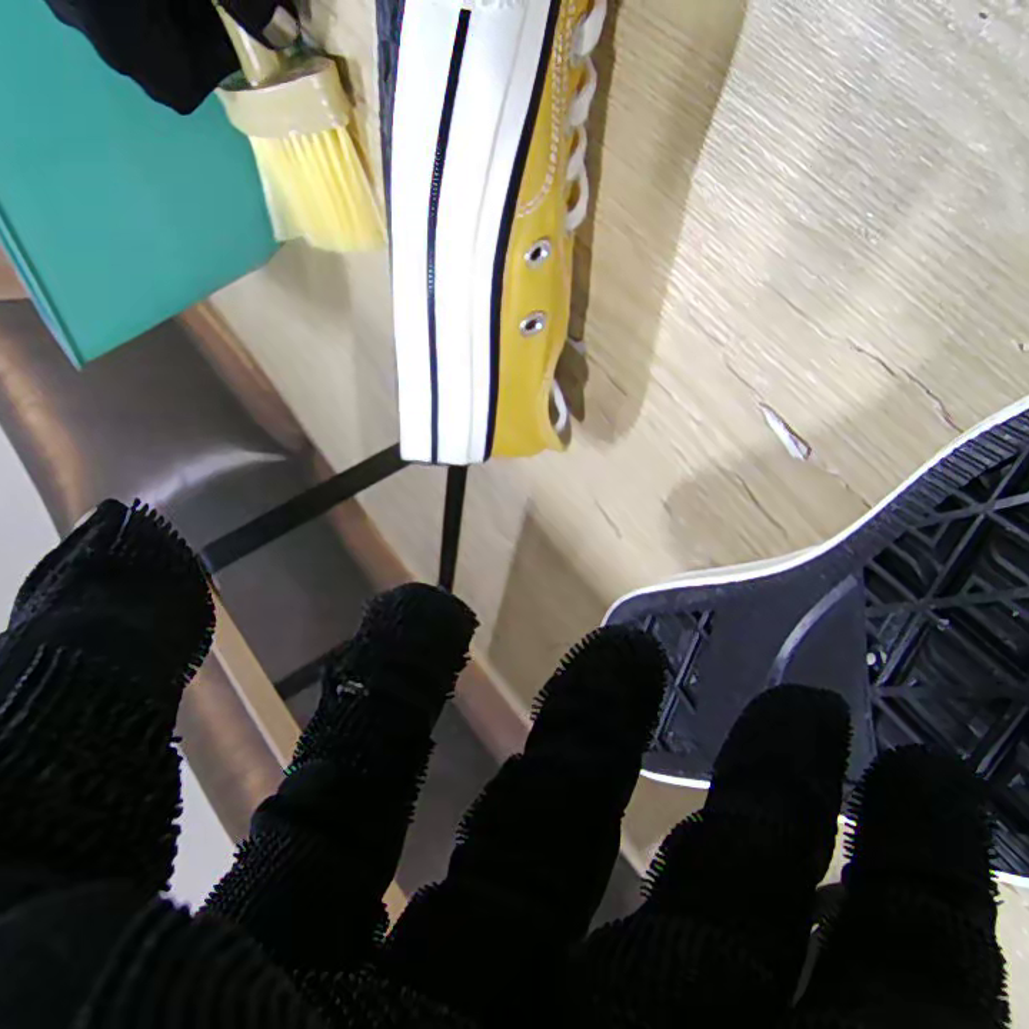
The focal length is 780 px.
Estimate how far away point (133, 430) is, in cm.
61.0
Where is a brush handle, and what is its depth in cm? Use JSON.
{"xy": [260, 62], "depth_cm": 31.5}
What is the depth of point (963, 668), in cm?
13.6
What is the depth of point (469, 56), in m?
0.173
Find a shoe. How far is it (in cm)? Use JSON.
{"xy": [489, 80], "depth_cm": 17.8}
